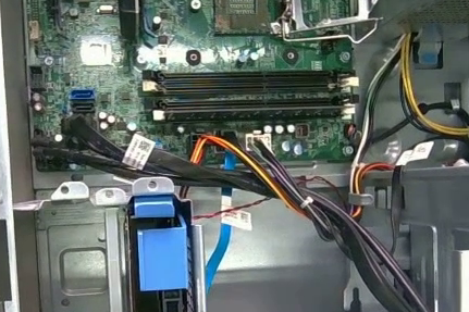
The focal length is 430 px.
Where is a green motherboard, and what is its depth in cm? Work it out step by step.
Location: (208, 4)
Opposite edges: (28, 51), (352, 51)
Apparent size = 352 - 28 = 324 px
Actual size ≈ 24.5 cm
Distance from the camera = focal length · actual size / apparent size = 430 · 24.5 / 324 = 32.5 cm
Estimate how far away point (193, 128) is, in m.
0.320
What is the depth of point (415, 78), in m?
0.351
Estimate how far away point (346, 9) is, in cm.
33.0
